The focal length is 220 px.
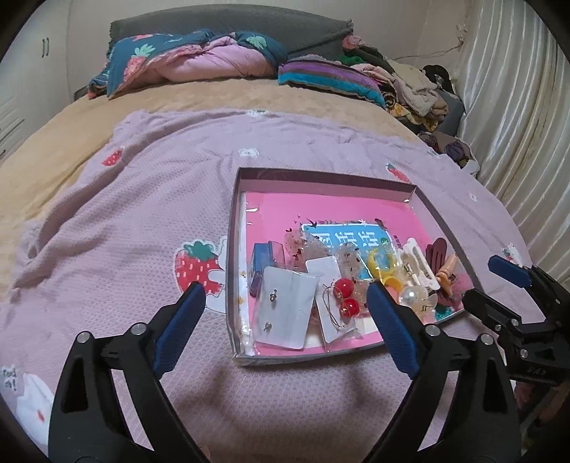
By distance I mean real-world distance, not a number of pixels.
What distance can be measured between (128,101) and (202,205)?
0.844 metres

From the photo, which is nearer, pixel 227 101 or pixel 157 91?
pixel 227 101

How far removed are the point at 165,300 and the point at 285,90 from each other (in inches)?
36.73

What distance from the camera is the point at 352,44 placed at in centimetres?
133.0

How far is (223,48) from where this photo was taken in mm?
837

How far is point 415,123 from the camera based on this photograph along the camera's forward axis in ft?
4.590

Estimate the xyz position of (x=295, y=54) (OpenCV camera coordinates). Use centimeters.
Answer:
(9.0, -144.7, 142.7)

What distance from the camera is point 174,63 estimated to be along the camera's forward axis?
741 mm

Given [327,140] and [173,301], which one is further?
[327,140]

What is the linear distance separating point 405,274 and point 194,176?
30.2 centimetres

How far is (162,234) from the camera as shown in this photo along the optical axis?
215 millimetres

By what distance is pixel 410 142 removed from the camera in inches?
25.14

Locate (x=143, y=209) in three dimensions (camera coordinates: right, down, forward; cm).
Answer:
(-17.5, -2.2, 23.1)

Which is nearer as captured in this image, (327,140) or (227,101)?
(327,140)

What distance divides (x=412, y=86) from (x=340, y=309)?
1851mm

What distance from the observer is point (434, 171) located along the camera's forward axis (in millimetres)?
485

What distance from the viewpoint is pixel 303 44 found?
137.1 centimetres

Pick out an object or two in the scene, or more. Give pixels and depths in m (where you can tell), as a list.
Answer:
- white stud-earring card (287, 306): 0.158 m
- lilac strawberry-print blanket (143, 199): 0.241 m
- pearl flower clip (415, 296): 0.182 m
- pink floor (321, 203): 0.308 m
- yellow ring (381, 262)
